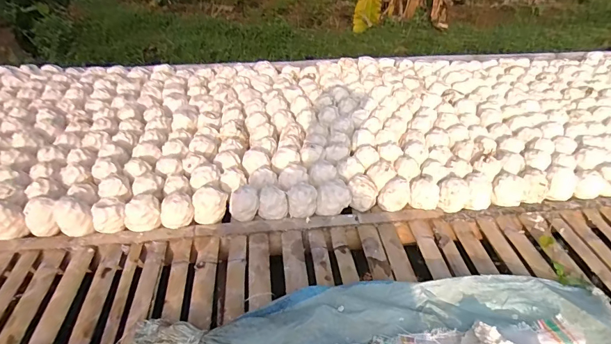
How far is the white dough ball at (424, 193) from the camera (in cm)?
111.2
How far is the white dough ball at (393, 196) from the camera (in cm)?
111.0
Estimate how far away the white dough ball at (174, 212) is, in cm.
101.2
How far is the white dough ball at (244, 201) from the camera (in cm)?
104.3
